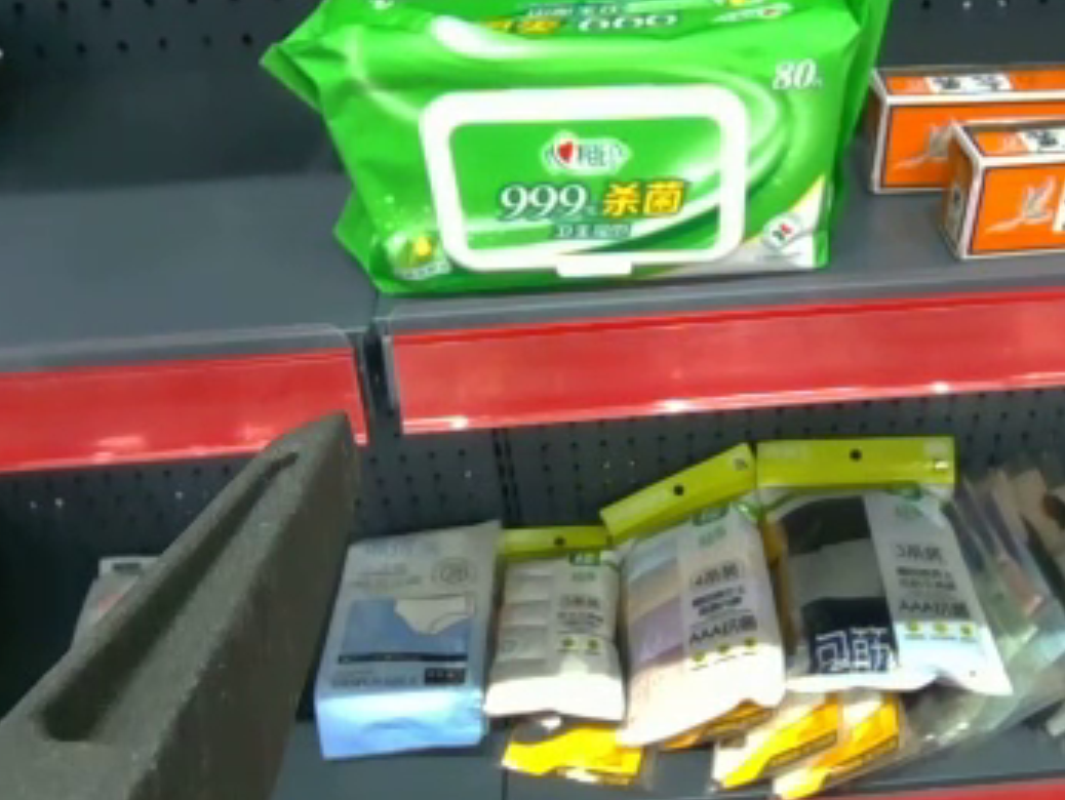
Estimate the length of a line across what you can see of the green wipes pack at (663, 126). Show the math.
Physical size ≈ 18.3 cm
Endpoints: (336, 147), (852, 114)
Size in the image = √((852 − 336)² + (147 − 114)²) = 517 px
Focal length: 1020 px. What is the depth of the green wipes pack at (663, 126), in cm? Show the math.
Depth = focal length × physical size ÷ size in the image = 1020 × 18.3 ÷ 517 = 36.1 cm
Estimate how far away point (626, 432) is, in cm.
81.9
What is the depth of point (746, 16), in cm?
34.5
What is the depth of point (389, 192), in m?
0.372
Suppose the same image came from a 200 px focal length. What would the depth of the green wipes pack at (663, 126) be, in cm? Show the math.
Depth = focal length × physical size ÷ size in the image = 200 × 18.3 ÷ 517 = 7.1 cm
